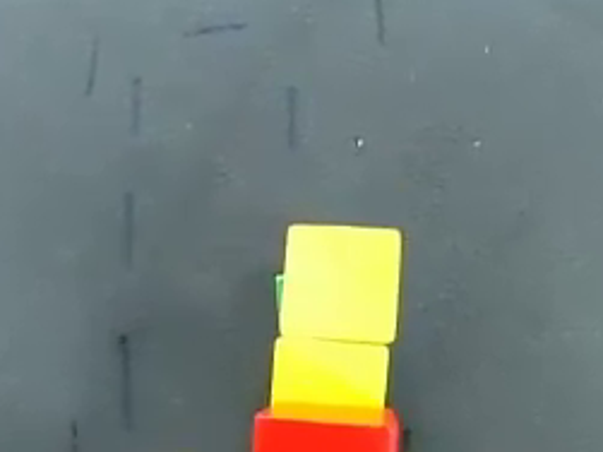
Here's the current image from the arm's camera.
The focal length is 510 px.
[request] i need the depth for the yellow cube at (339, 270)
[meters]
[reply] Close to 0.133 meters.
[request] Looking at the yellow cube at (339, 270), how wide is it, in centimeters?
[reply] Somewhere near 3.0 centimeters.
